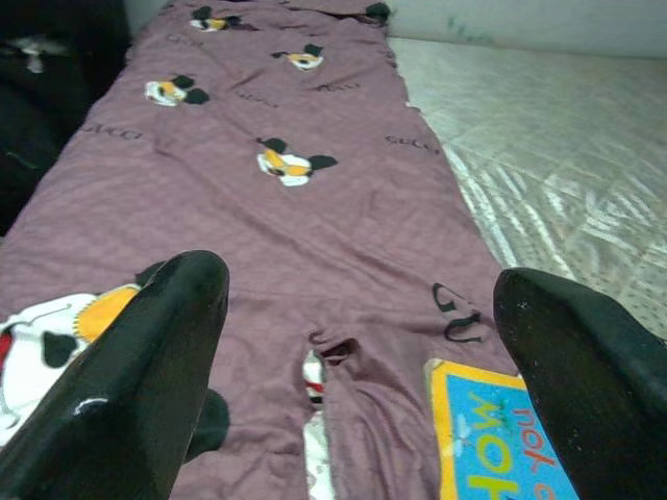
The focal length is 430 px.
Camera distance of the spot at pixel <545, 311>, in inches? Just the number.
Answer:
3.2
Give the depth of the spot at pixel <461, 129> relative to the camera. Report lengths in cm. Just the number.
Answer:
87.3
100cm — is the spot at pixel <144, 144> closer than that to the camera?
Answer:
Yes.
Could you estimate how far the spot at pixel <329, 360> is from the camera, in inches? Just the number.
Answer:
14.5
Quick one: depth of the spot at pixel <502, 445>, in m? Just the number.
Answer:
0.363
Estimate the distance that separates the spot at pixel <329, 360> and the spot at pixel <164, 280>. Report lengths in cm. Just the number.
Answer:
30.3
